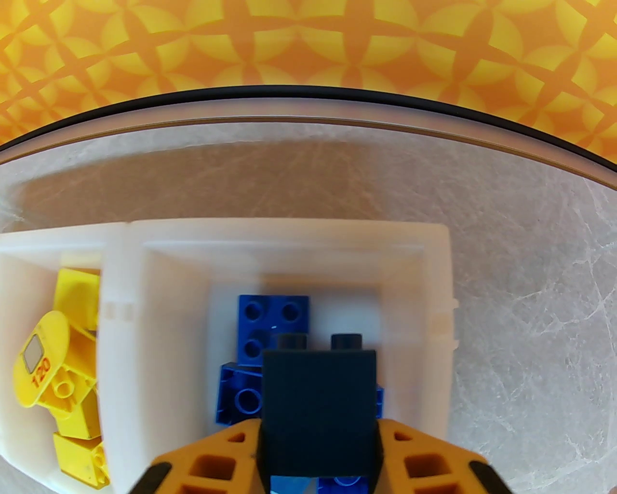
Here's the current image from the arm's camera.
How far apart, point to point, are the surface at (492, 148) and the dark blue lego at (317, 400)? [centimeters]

approx 21.3cm

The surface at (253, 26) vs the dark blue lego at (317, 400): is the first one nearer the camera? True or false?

false

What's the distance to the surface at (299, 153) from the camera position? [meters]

Roughly 0.200m.

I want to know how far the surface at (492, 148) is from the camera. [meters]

Its depth is about 0.198m.

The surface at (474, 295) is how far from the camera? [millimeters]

Depth: 178mm.

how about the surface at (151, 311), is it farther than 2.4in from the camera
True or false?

true

